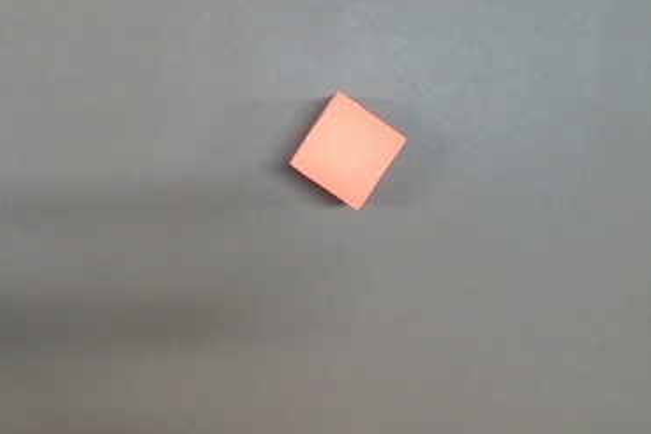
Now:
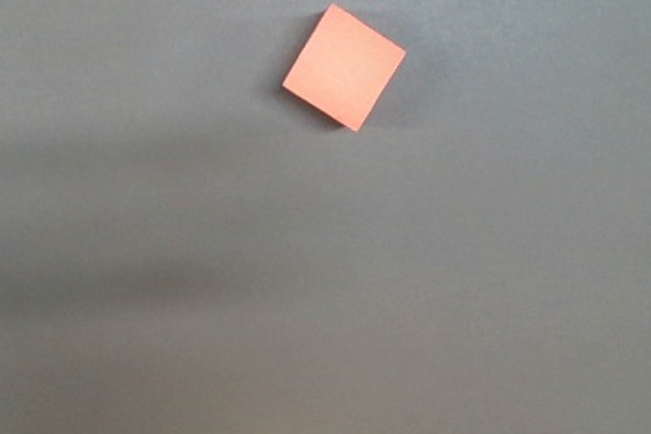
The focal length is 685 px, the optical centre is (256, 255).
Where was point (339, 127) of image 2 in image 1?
[341, 205]
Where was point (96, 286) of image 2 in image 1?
[101, 345]
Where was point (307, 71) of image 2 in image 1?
[313, 151]
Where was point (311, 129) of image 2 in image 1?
[314, 205]
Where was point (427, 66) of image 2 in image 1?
[426, 151]
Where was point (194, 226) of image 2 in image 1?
[199, 291]
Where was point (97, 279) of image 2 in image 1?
[103, 338]
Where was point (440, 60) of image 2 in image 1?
[438, 146]
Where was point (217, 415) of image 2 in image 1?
out of view
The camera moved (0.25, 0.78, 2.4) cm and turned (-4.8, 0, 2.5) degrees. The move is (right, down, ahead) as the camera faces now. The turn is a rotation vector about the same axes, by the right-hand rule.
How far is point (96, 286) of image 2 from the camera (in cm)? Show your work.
In image 1: (101, 345)
Lens distortion: small
Corrected for the turn = (101, 345) rotated by (4.8, 0, -2.5) degrees = (105, 294)
Shift in x = 105 - 96 = 9 px, too small to triangulate
Depth ≈ 56.4 cm
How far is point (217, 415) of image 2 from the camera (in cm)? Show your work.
In image 1: out of view, so can't triangulate
Depth ≈ 59.1 cm
